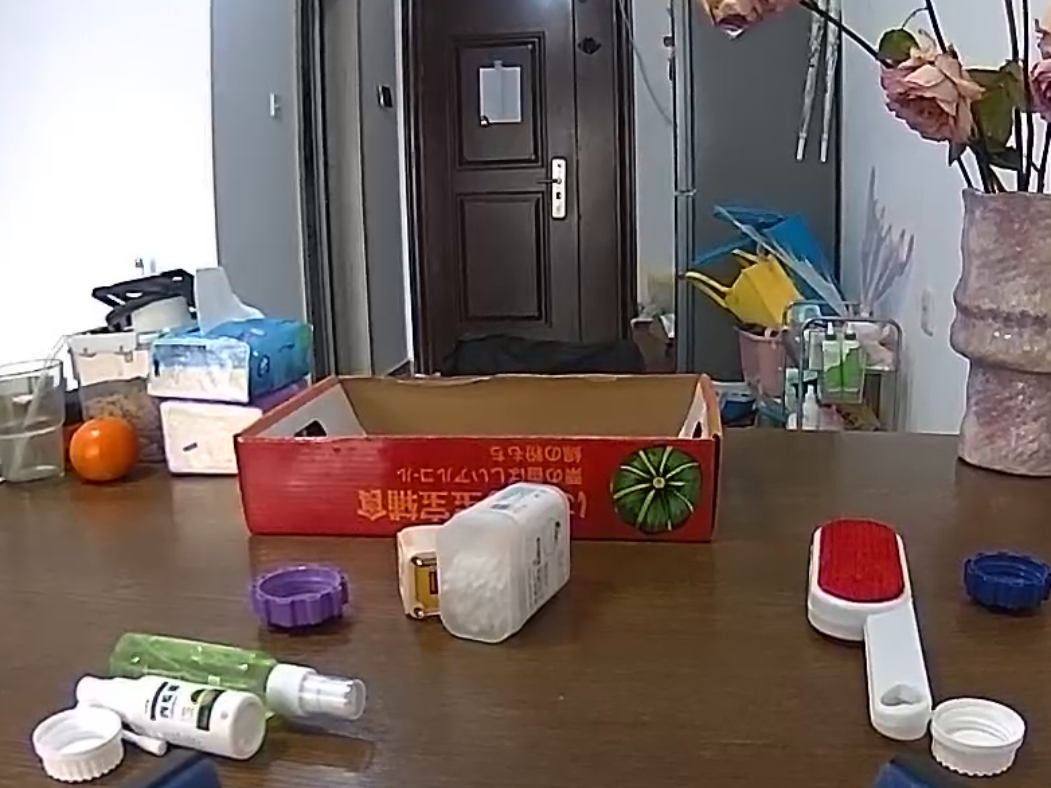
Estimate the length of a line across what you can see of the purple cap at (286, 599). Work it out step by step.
True span ≈ 5.6 cm
Opposite edges: (249, 599), (348, 599)
Span in pixels = 348 - 249 = 99 px
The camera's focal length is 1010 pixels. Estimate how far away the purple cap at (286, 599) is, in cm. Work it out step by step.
Depth = focal length * true span / span in pixels = 1010 * 5.6 / 99 = 57.1 cm
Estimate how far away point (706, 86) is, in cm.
312.1
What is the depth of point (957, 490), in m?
0.77
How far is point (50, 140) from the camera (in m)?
2.90
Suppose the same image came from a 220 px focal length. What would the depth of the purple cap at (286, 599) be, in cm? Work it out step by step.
Depth = focal length * true span / span in pixels = 220 * 5.6 / 99 = 12.4 cm
